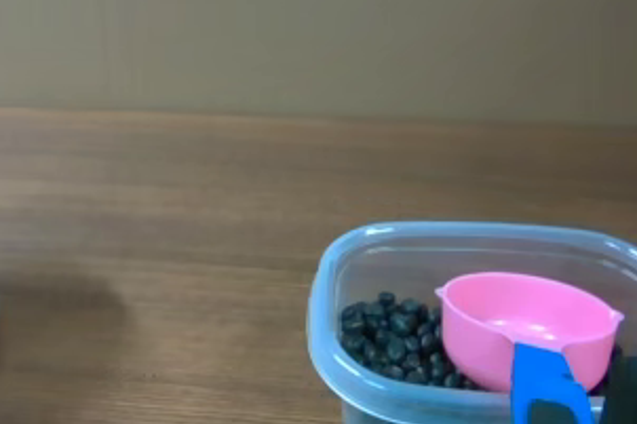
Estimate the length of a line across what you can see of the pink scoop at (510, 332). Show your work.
True size ≈ 7.1 cm
Edge pixels: (444, 332), (614, 332)
Size in pixels = 614 - 444 = 170 px
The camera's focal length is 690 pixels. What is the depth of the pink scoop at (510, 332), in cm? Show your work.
Depth = focal length * true size / size in pixels = 690 * 7.1 / 170 = 28.8 cm
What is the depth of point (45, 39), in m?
0.627
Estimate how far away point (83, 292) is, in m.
0.402
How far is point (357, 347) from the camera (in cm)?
30.3
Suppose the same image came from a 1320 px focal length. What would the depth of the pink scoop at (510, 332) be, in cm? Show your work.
Depth = focal length * true size / size in pixels = 1320 * 7.1 / 170 = 55.1 cm
